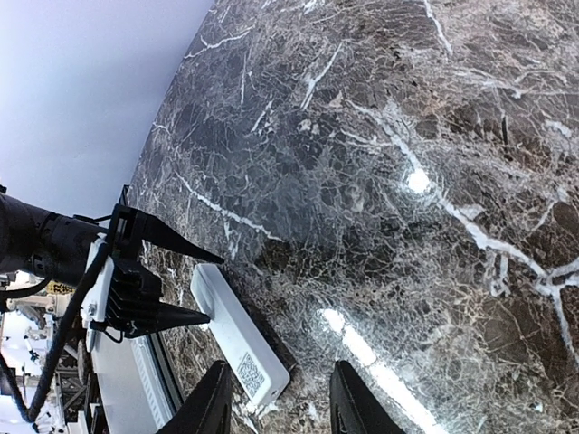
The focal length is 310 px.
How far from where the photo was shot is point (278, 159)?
27.3 cm

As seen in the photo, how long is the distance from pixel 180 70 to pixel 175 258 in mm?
413

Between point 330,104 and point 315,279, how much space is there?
13.8cm

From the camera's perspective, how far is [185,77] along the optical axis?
533 mm

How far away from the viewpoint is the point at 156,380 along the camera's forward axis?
0.381 metres

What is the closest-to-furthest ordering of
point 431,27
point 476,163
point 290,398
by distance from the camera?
point 476,163 < point 431,27 < point 290,398

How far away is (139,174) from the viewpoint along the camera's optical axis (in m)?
0.622

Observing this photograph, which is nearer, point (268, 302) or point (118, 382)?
point (268, 302)

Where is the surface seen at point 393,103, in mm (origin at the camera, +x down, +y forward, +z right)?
(-77, 192, 77)

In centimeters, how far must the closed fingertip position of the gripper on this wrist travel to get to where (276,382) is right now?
12.6

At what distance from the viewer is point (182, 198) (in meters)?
0.416

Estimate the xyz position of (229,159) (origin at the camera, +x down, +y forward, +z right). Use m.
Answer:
(-0.064, 0.336, -0.057)

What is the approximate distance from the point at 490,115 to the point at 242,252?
0.756ft

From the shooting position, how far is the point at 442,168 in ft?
0.524

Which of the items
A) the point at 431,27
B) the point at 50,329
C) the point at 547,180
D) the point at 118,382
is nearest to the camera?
the point at 547,180

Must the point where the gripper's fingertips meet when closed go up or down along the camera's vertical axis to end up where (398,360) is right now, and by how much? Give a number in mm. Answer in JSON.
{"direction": "down", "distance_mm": 30}

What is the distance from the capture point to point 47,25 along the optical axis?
42.9 centimetres

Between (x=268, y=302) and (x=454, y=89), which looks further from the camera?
(x=268, y=302)

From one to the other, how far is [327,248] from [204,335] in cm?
18.1

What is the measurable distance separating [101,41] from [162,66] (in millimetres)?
153

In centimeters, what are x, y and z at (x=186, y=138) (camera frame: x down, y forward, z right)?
(-12.1, 45.2, -14.5)

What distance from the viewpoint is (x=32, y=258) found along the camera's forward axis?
18.4 cm

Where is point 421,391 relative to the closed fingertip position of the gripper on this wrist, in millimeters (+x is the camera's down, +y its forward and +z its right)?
(44, 47, 77)

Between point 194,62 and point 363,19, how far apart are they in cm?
39.6

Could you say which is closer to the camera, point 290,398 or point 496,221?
point 496,221

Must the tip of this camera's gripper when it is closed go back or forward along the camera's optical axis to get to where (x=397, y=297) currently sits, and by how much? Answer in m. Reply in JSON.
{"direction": "forward", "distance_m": 0.073}

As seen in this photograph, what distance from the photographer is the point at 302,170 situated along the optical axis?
24.7cm
